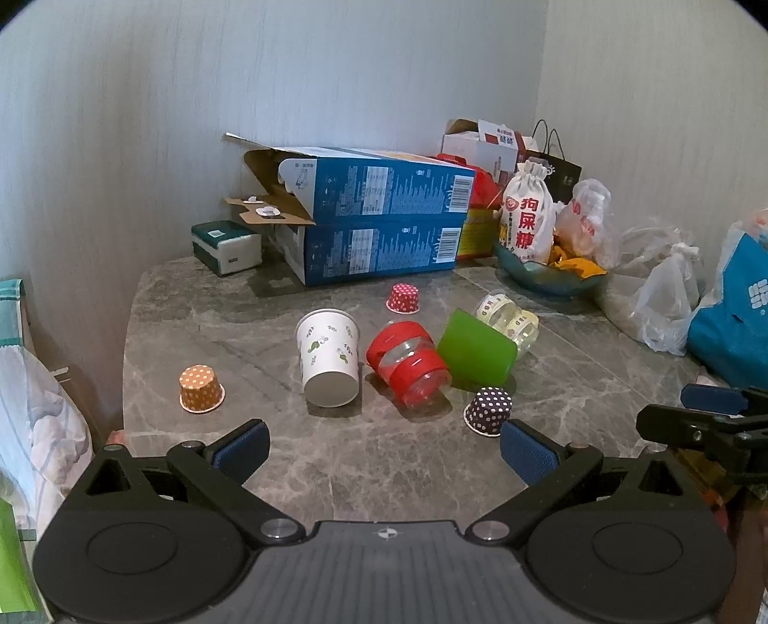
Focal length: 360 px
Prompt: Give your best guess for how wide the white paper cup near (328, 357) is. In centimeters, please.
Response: I'd estimate 5.6 centimeters.

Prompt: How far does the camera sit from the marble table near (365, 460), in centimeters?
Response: Roughly 29.5 centimeters.

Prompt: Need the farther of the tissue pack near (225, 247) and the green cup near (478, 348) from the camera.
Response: The tissue pack is further away.

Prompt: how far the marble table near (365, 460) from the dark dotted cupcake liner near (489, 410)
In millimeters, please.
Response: Somewhere around 123 millimeters.

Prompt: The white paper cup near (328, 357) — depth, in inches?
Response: Close to 12.6 inches.

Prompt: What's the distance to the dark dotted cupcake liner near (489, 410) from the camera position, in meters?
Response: 0.321 meters from the camera.

